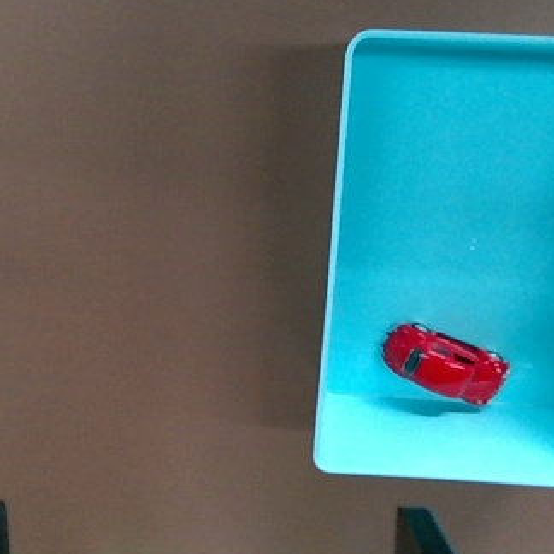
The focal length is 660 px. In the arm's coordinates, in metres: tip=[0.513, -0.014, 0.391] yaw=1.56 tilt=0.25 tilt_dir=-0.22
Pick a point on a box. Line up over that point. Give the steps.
Box: at (501, 176)
Where the gripper would land: (255, 194)
Offset right in the image ≈ 0.181 m
Offset up in the image ≈ 0.013 m
Image right, in the arm's axes = (cos(yaw), sin(yaw)) = (cos(1.56), sin(1.56)) = (0.011, 1.000)
Image up, in the arm's axes = (-sin(yaw), cos(yaw)) = (-1.000, 0.011)
Move = offset right × image right + offset up × image up = 0.181 × (0.011, 1.000) + 0.013 × (-1.000, 0.011) = (-0.011, 0.181) m
Goal = tip + move = (0.513, -0.014) + (-0.011, 0.181) = (0.502, 0.167) m
Length of the move = √((-0.011)² + 0.181²) = 0.181 m
Lined up already (within 0.02 m)? 0.181 ≥ 0.02, so no
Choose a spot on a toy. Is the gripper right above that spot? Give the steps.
Toy: at (445, 365)
Where the gripper would land: (255, 194)
Offset right in the image ≈ 0.145 m
Offset up in the image ≈ -0.124 m
Image right, in the arm's axes = (cos(yaw), sin(yaw)) = (cos(1.56), sin(1.56)) = (0.011, 1.000)
Image up, in the arm's axes = (-sin(yaw), cos(yaw)) = (-1.000, 0.011)
Move = offset right × image right + offset up × image up = 0.145 × (0.011, 1.000) + (-0.124) × (-1.000, 0.011) = (0.126, 0.144) m
Goal = tip + move = (0.513, -0.014) + (0.126, 0.144) = (0.639, 0.130) m
Length of the move = √(0.126² + 0.144²) = 0.191 m
Lined up (within 0.02 m)? 0.191 ≥ 0.02, so no
